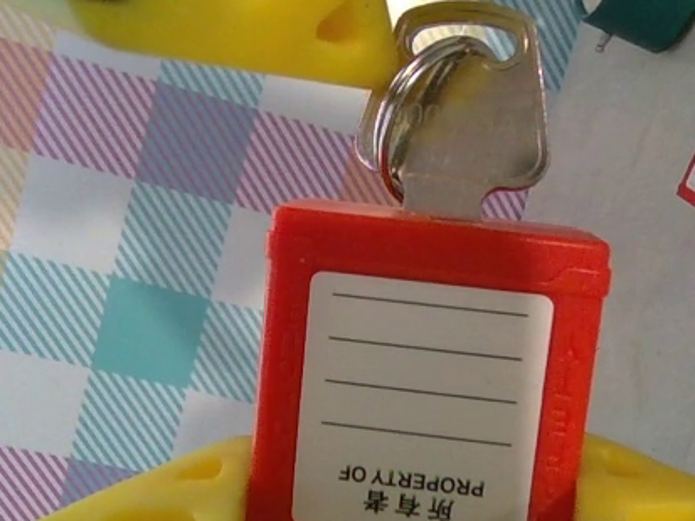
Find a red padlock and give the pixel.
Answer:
(421, 397)

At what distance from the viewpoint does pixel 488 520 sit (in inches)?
2.90

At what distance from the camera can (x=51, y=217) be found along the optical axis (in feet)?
1.952

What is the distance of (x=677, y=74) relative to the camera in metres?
0.371

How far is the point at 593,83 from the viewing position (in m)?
0.496

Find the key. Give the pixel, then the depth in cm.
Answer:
(478, 133), 7.9 cm

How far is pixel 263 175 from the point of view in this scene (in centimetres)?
59.3

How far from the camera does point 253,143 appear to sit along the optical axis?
0.588m

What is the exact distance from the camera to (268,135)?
0.587m

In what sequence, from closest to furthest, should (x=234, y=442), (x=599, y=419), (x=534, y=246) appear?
(x=534, y=246) → (x=234, y=442) → (x=599, y=419)

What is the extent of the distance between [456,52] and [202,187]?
0.536 m

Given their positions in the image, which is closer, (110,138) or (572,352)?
(572,352)

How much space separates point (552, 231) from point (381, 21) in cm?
3.1

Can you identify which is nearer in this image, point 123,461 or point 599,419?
point 599,419

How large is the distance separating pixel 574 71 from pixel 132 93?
0.380 m

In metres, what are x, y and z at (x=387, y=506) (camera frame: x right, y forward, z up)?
(0.005, 0.075, -0.027)

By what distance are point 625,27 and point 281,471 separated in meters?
0.382

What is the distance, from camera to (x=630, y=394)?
34.5 cm

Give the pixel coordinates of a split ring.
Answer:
(401, 118)

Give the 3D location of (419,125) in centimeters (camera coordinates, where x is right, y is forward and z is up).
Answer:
(0.9, 7.9, 1.6)
